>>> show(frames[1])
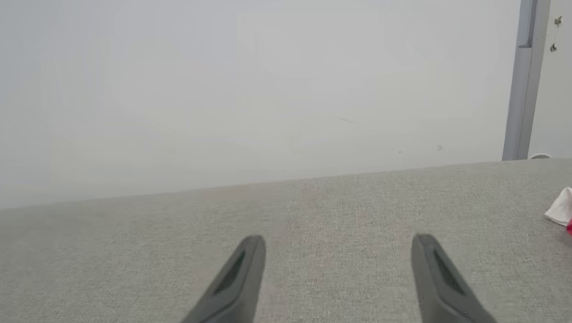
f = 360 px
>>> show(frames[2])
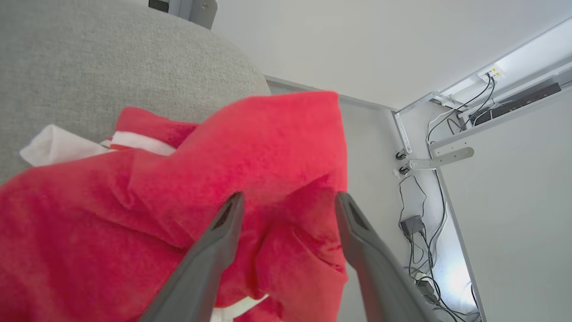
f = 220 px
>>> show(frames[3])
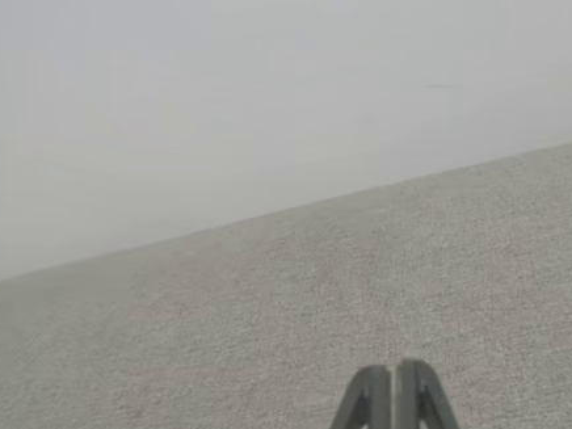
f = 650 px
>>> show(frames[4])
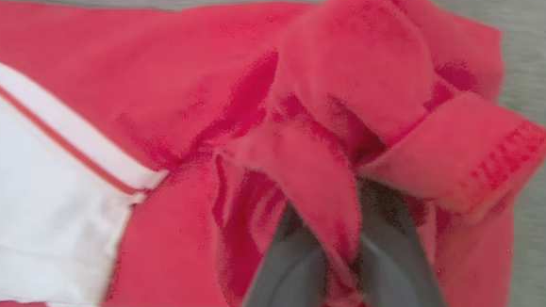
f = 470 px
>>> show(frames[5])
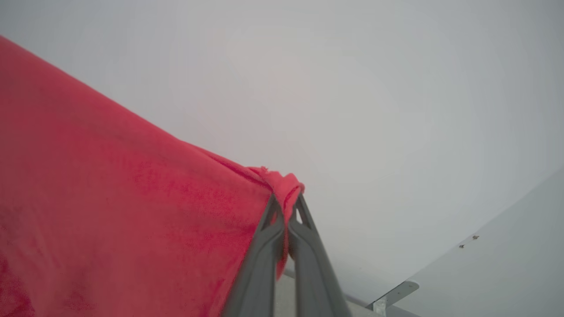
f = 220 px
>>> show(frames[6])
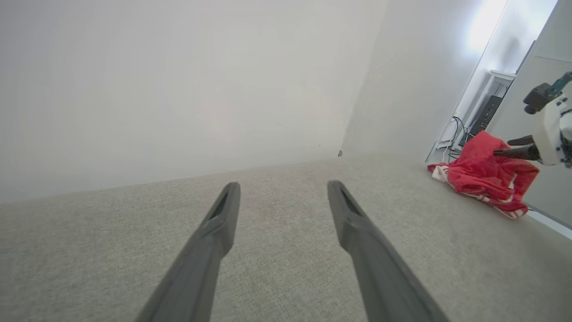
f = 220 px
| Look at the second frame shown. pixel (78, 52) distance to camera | 19.6 cm |
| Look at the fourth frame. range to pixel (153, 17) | 20.6 cm |
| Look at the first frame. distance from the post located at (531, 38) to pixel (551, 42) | 4.2 cm |
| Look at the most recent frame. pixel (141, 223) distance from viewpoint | 20.7 cm |
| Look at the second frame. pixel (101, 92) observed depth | 19.3 cm |
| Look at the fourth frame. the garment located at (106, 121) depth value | 20.2 cm |
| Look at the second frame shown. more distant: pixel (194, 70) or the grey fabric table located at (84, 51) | pixel (194, 70) |
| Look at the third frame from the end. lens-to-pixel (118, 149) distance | 20.1 cm |
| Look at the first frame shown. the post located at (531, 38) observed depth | 53.7 cm |
